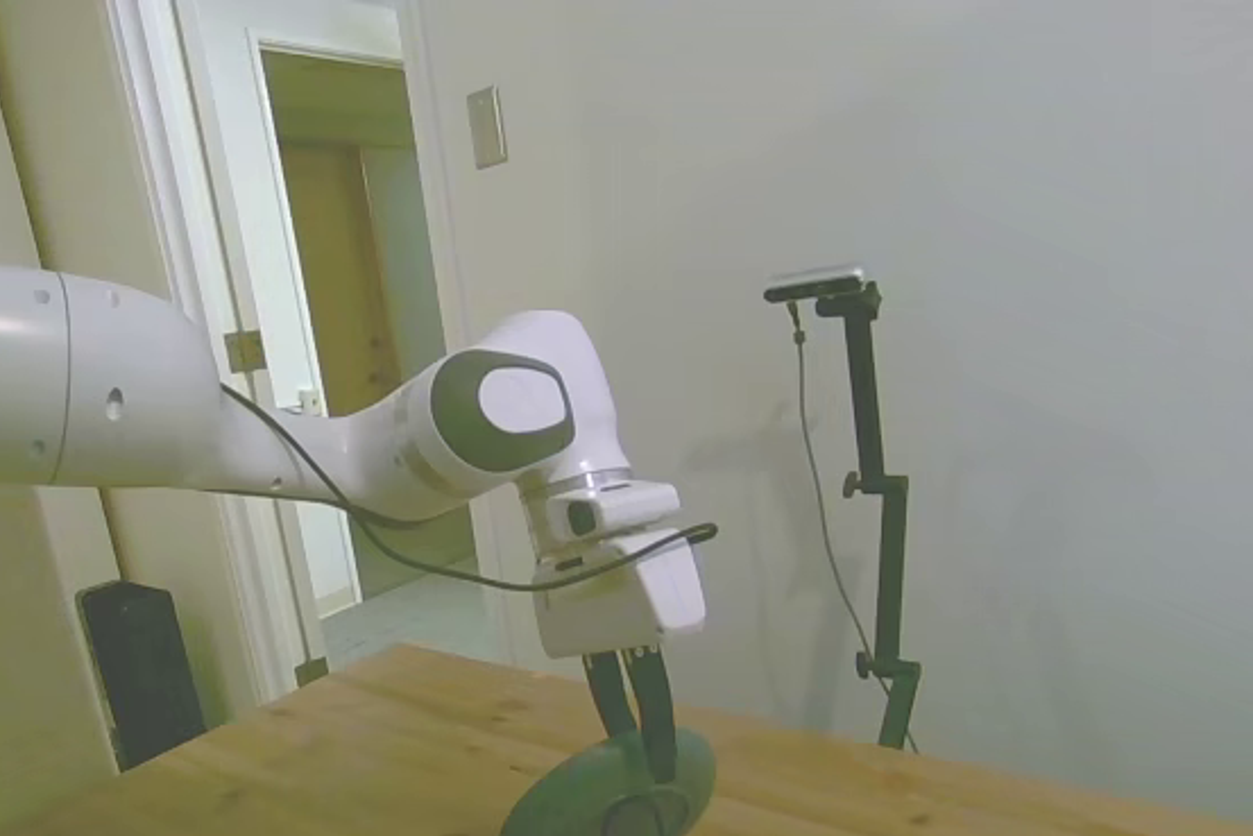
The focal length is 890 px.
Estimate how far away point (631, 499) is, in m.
0.588
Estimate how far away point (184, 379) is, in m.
0.458
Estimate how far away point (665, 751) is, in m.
0.620
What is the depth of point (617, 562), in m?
0.607
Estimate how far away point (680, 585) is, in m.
0.574
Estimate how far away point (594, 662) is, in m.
0.679
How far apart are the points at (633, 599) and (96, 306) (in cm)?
35.6
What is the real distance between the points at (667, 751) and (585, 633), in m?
0.105
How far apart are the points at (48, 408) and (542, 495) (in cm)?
32.3
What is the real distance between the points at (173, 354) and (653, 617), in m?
0.320
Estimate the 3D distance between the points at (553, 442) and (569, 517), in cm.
5.3
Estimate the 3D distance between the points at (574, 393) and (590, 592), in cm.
14.5
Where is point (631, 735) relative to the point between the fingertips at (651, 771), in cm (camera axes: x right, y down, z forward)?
-1.2, -2.1, 2.7
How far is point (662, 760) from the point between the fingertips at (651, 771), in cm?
3.7
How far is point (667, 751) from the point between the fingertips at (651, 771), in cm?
4.0
